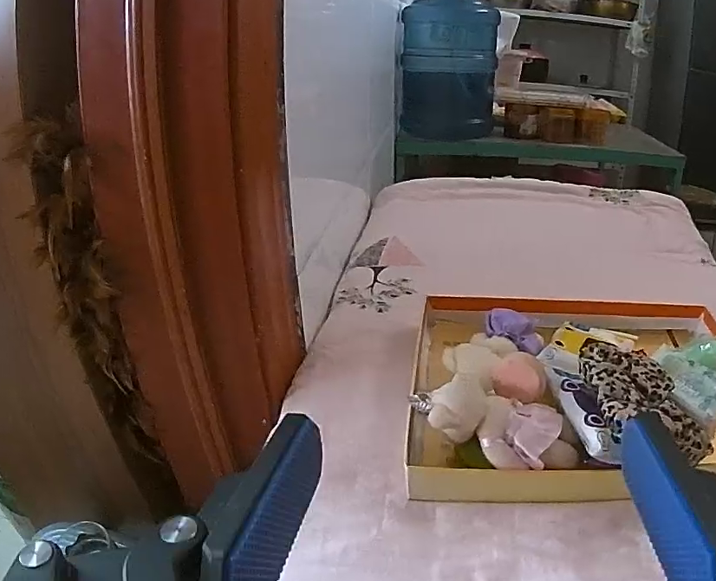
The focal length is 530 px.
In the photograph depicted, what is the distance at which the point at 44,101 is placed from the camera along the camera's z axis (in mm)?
375

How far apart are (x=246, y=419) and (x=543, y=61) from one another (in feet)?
7.550

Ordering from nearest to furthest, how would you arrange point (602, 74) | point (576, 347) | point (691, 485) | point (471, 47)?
point (691, 485) < point (576, 347) < point (471, 47) < point (602, 74)

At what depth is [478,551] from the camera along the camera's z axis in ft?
0.977

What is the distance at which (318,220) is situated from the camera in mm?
578

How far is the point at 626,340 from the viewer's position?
45.6cm

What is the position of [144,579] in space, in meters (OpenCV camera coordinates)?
(-0.037, 0.045, 0.071)

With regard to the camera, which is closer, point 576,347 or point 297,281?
point 576,347

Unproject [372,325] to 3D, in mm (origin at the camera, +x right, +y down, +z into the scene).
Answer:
(14, 35, 545)

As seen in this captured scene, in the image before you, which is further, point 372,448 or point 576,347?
point 576,347

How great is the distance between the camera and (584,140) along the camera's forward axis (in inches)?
51.95

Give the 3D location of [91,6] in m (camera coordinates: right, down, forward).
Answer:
(-0.213, -0.206, 0.324)

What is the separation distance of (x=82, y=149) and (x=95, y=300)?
0.128 metres

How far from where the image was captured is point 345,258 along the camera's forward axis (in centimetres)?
73.0

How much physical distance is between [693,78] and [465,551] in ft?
7.739

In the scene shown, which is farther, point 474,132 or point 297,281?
point 474,132

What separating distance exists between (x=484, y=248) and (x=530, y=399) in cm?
37.5

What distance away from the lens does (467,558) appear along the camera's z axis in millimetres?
293

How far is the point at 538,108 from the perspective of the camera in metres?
1.315

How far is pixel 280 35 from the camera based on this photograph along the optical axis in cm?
39.2

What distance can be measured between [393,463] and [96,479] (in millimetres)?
418

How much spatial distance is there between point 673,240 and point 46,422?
0.909 meters

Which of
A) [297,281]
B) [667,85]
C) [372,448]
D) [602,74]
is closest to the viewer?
[372,448]
